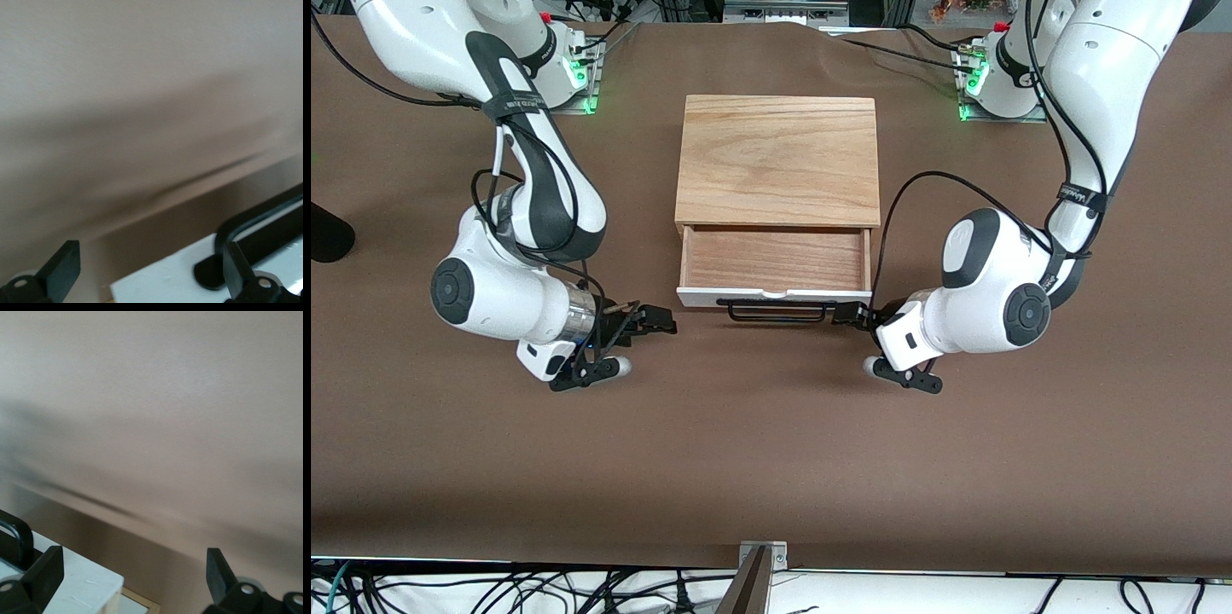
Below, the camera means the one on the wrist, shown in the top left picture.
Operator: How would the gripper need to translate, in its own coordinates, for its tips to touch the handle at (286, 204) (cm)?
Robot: right by 11.2 cm, up by 1.5 cm and forward by 4.6 cm
